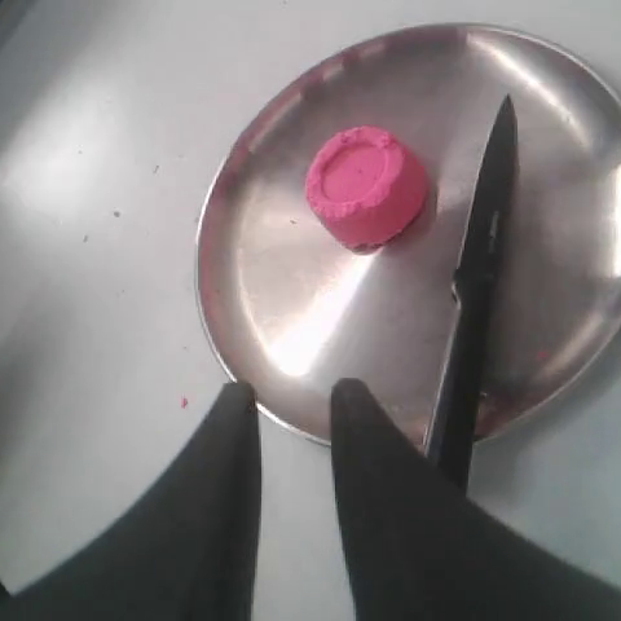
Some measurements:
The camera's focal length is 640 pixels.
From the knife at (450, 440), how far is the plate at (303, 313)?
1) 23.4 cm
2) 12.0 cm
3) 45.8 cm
2

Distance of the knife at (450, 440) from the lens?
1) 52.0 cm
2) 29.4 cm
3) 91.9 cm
2

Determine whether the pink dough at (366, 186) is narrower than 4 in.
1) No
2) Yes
2

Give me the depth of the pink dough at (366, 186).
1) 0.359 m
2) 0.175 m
1

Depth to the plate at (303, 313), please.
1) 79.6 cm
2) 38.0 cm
2

